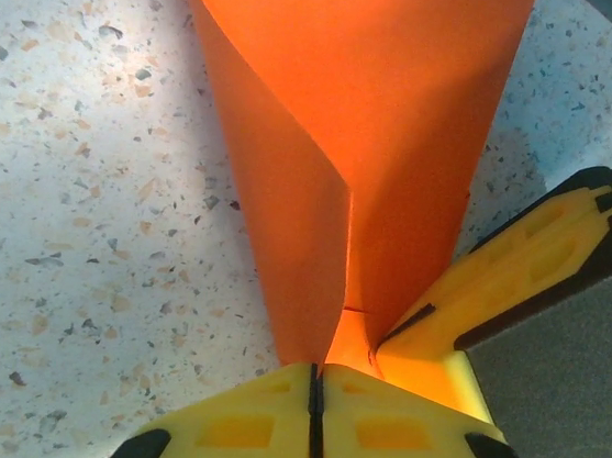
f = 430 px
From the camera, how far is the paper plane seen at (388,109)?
About 11.3cm.

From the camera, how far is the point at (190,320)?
About 10.2cm.

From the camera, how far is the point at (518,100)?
About 12.6cm.

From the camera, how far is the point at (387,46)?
About 11.3cm.

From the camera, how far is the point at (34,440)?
About 9.3cm.

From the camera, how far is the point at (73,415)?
About 9.5cm.

